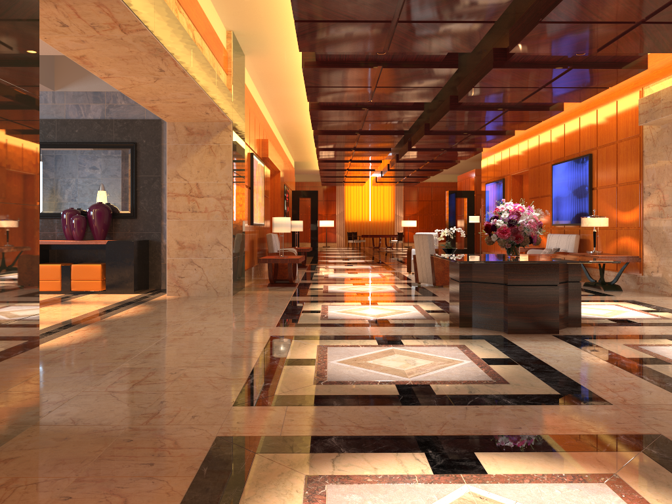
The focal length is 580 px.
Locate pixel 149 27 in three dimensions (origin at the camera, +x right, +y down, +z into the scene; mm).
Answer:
(-1571, -1690, 4893)

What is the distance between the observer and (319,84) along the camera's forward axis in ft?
29.3

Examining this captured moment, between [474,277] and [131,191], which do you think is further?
[131,191]

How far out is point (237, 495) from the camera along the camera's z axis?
91.2 inches

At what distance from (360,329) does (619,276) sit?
598cm

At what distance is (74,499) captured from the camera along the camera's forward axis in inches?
89.9

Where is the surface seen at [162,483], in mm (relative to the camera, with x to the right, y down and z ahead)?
(-725, 1064, 2430)

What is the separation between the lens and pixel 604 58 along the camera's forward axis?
792 centimetres

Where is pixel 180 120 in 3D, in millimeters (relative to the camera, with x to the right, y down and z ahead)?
(-2399, -1674, 8989)

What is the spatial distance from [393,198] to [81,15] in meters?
29.4

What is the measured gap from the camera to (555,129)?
45.0ft

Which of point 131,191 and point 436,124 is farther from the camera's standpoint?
point 436,124

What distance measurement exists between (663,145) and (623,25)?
150 inches

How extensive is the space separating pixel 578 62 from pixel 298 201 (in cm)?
1467

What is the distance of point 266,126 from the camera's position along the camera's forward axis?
1473 cm

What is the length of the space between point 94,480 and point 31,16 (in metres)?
2.38

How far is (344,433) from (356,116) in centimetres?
911

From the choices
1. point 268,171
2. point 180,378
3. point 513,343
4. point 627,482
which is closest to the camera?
point 627,482

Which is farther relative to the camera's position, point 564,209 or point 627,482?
point 564,209

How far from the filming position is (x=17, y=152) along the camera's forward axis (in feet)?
9.80

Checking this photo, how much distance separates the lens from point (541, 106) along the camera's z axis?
36.0 ft

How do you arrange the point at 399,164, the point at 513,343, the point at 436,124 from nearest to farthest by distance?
the point at 513,343
the point at 436,124
the point at 399,164

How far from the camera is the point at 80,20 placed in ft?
15.3
